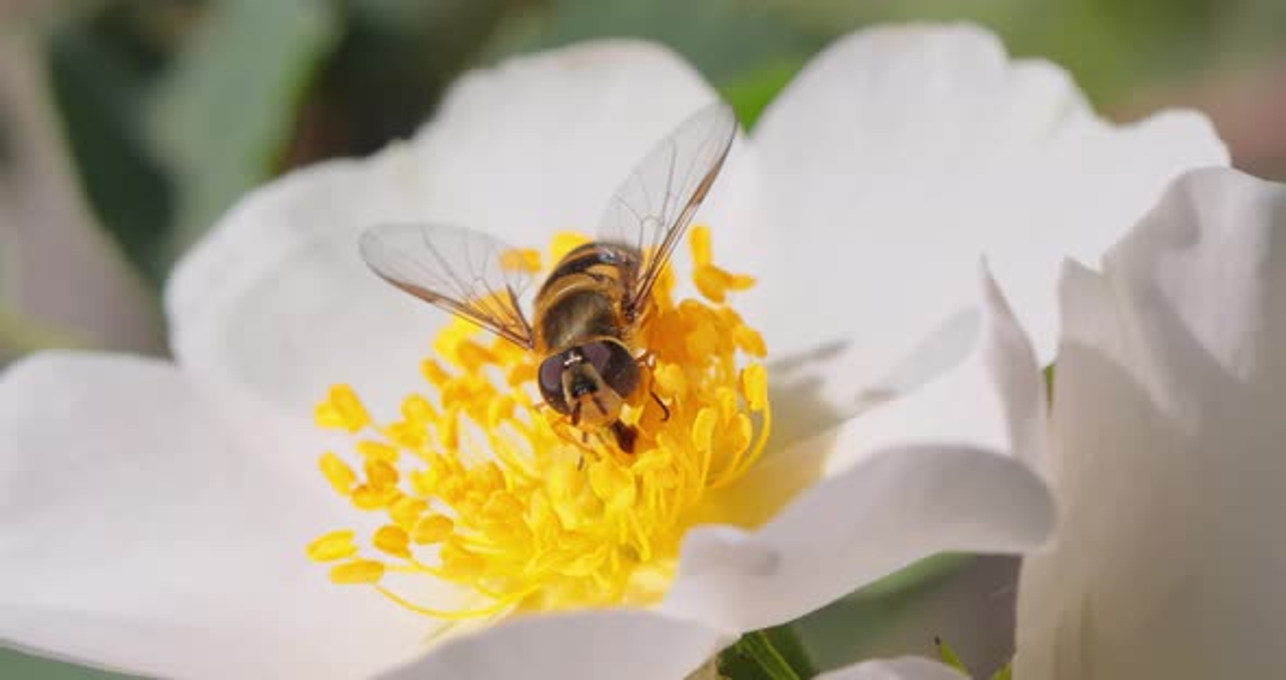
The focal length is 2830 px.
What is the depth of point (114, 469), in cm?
11.6
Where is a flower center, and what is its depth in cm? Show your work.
Location: (548, 471)
Edge pixels: (312, 559), (766, 375)
Size in the image = sqrt((766 - 312)^2 + (559 - 375)^2) = 490 px
Real size ≈ 1.8 cm
Depth = focal length * real size / size in the image = 2830 * 1.8 / 490 = 10.4 cm
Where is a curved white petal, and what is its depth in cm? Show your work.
Location: (450, 173)
Edge pixels: (179, 360), (676, 59)
Size in the image = sqrt((676 - 179)^2 + (360 - 59)^2) = 581 px
Real size ≈ 2.5 cm
Depth = focal length * real size / size in the image = 2830 * 2.5 / 581 = 12.2 cm
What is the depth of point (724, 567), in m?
0.088
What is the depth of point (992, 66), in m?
0.110
